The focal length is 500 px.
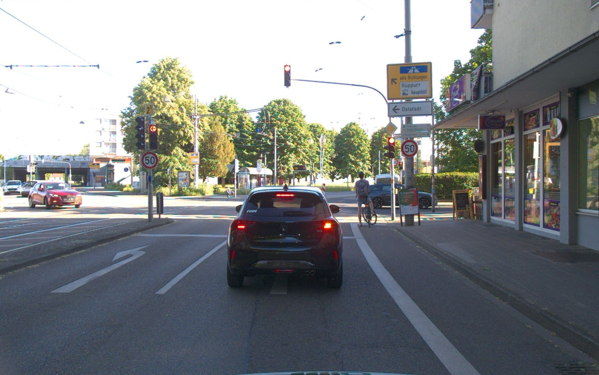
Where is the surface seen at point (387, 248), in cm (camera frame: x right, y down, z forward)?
(194, 141, 1170)

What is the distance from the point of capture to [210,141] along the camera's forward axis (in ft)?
214

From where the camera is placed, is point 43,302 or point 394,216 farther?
point 394,216

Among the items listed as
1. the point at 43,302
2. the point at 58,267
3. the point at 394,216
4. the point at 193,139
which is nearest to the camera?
the point at 43,302

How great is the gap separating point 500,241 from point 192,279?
281 inches

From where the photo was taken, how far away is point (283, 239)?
6.93 meters

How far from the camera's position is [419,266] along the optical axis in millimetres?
9275

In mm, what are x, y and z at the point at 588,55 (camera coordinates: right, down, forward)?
(4431, -1912, 7866)

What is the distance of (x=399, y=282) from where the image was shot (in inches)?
309

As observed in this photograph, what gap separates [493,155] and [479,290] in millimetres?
10269

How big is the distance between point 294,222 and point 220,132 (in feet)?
189

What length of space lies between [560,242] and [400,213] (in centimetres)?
1423

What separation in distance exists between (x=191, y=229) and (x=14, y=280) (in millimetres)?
8445

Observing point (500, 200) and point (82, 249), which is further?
point (500, 200)

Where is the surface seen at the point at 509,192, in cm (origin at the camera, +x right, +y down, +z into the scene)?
(618, 23, 1520)

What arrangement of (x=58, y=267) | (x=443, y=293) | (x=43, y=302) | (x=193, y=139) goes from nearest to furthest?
(x=43, y=302)
(x=443, y=293)
(x=58, y=267)
(x=193, y=139)

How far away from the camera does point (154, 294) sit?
22.4ft

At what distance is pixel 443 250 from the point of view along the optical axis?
10.5 meters

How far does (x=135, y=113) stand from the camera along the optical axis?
58.4 m

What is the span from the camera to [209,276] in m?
8.15

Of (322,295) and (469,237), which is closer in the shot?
(322,295)

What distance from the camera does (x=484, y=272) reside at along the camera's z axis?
8.01m

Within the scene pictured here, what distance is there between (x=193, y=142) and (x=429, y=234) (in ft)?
158
